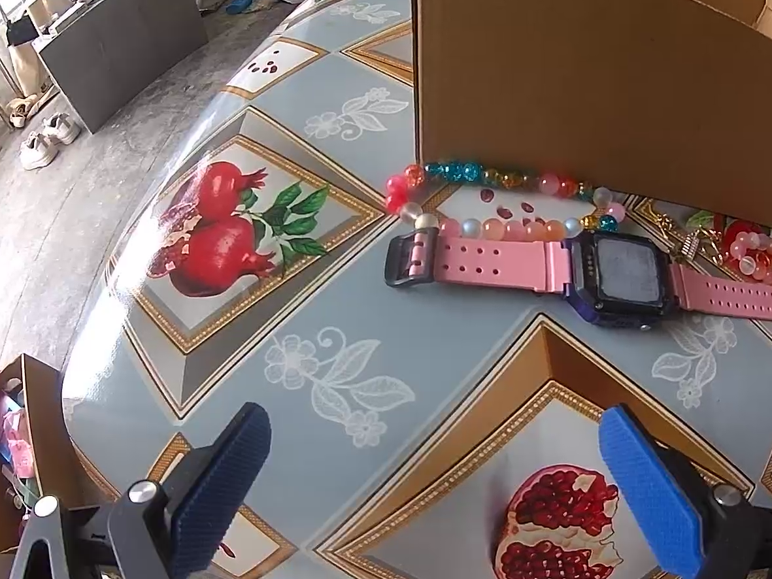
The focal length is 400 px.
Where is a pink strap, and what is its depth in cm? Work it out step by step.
Position in the image: (540, 267)
Endpoints: (434, 260), (570, 268)
Apparent size = √((570 - 434)² + (268 - 260)²) = 136 px
Real size ≈ 5.6 cm
Depth = focal length × real size / apparent size = 400 × 5.6 / 136 = 16.5 cm
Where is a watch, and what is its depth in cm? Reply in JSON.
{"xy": [620, 281], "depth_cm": 15.0}
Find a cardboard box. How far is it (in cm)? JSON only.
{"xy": [584, 46], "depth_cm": 11.9}
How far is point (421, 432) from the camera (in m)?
0.140
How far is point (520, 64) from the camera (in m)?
0.133
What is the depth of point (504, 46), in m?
0.126
